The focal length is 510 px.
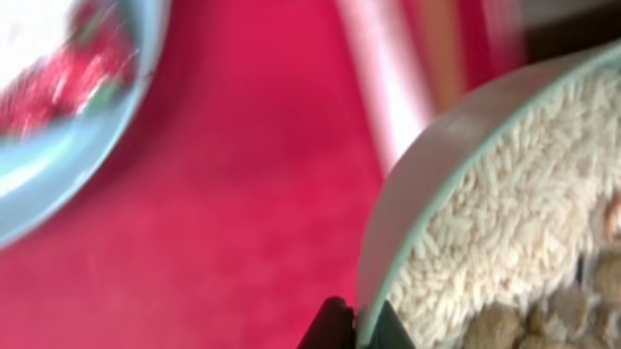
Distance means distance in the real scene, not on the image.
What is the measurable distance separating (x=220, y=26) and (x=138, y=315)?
0.11m

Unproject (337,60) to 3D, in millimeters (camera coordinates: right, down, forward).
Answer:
(10, -42, 185)

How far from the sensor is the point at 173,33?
6.85 inches

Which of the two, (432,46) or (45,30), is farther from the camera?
(432,46)

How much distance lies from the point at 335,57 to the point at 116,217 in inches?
3.78

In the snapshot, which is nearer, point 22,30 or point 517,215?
point 517,215

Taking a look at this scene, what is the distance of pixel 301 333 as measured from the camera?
21.4 centimetres

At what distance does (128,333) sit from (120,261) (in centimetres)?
2.9

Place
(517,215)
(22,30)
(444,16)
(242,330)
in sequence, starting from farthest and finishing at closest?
1. (242,330)
2. (444,16)
3. (22,30)
4. (517,215)

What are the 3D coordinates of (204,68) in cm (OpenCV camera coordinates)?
(-3.6, -3.7, 17.9)

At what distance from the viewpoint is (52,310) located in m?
0.19

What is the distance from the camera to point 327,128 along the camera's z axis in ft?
0.63

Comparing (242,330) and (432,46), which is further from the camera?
(242,330)

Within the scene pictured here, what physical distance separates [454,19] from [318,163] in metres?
0.07

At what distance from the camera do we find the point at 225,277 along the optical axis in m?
0.20

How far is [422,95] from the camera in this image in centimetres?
19.3

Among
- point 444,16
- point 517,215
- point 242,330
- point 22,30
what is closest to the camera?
point 517,215

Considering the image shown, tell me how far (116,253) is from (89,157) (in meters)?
0.04

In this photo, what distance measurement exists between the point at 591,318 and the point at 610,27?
140mm

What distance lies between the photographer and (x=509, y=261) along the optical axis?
11.3 cm

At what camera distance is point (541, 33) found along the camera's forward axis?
0.20m

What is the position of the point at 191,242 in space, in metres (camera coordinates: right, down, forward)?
(-0.043, 0.024, 0.195)

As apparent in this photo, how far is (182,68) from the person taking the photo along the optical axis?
0.582ft
